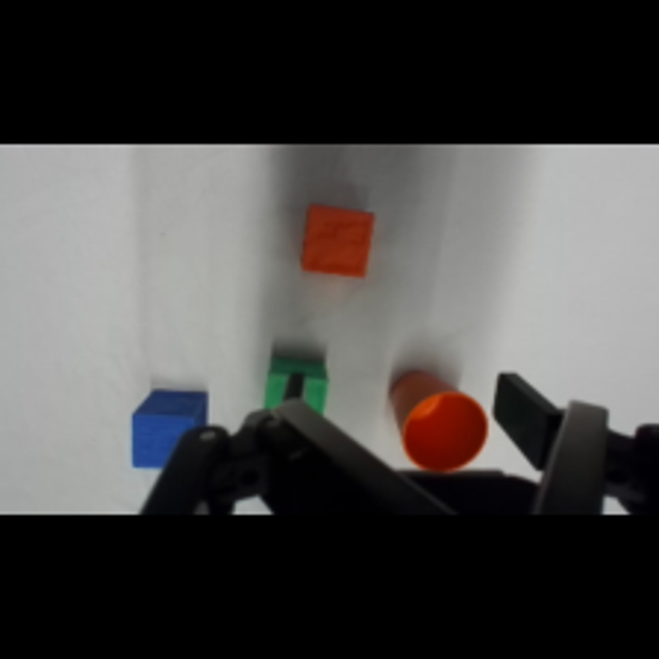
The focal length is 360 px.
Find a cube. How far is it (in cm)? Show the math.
Position in the image: (336, 242)
Edge pixels: (308, 238), (369, 245)
Size in the image = √((369 - 308)² + (245 - 238)²) = 61 px
True size ≈ 5.2 cm
Depth = focal length × true size / size in the image = 360 × 5.2 / 61 = 30.7 cm
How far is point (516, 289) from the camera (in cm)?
37.6
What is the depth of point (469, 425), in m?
0.34
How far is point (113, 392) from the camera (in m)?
0.36
